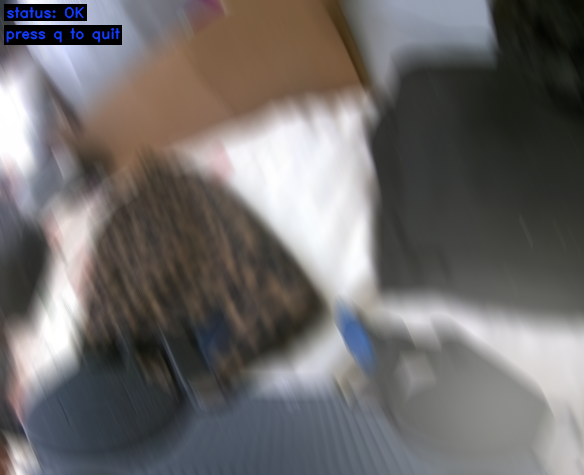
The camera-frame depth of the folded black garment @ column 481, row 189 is 15 cm.
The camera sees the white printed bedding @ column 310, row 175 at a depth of 28 cm.
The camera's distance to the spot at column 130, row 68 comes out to 44 cm.
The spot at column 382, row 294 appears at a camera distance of 18 cm.
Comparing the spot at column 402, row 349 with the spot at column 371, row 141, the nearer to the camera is the spot at column 402, row 349.
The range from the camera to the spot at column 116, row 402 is 5 cm.
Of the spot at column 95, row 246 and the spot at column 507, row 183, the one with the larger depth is the spot at column 95, row 246.
